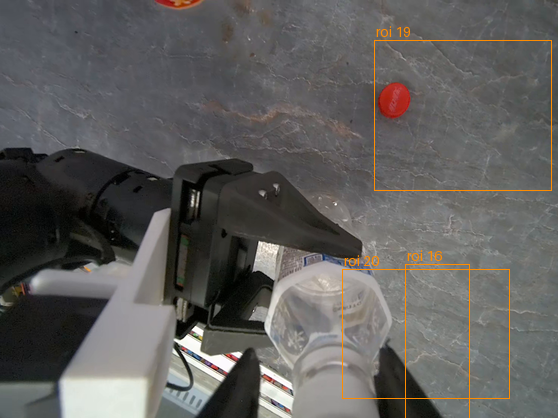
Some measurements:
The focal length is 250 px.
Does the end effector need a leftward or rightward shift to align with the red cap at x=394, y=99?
right
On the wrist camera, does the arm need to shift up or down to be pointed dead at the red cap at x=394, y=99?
up
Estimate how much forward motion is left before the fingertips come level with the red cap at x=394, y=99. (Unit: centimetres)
21 centimetres
